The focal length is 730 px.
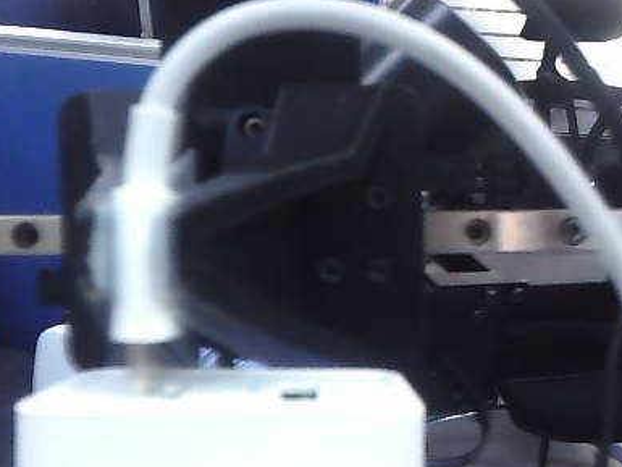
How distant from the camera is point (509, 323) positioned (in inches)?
11.02

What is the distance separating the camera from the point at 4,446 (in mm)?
734

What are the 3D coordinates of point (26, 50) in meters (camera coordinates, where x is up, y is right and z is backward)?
(0.189, -0.295, -0.768)

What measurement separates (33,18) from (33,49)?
492mm

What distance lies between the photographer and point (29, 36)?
2.504ft

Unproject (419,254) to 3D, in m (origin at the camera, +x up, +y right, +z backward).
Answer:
(-0.004, 0.022, -0.151)

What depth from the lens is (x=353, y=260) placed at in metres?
0.150

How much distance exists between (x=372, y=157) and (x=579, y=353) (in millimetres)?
181

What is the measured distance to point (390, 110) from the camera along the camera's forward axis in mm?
143

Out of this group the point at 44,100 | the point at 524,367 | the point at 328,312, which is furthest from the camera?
the point at 44,100

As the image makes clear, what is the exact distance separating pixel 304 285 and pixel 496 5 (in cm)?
190.3

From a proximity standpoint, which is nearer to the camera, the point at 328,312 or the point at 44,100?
the point at 328,312

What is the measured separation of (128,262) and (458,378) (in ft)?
0.684

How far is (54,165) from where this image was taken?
2.656 ft

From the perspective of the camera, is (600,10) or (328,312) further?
(600,10)

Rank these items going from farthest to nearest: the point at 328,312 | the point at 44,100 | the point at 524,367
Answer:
1. the point at 44,100
2. the point at 524,367
3. the point at 328,312

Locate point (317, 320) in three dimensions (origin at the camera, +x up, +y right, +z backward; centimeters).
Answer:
(-1.8, 0.1, -15.1)

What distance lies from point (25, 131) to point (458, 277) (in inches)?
25.87

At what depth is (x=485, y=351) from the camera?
0.274 metres

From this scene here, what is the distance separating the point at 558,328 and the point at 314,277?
0.559 feet

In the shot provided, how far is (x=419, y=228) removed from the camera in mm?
151

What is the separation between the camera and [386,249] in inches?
5.91
